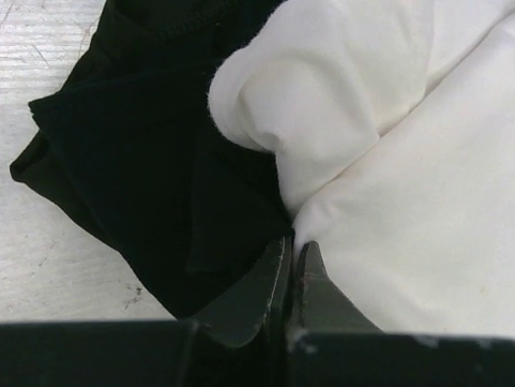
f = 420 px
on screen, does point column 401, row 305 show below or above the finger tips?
below
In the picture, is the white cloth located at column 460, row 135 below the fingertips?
no
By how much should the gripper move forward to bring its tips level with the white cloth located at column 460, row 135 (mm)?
approximately 39 mm
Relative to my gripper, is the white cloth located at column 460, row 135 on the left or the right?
right
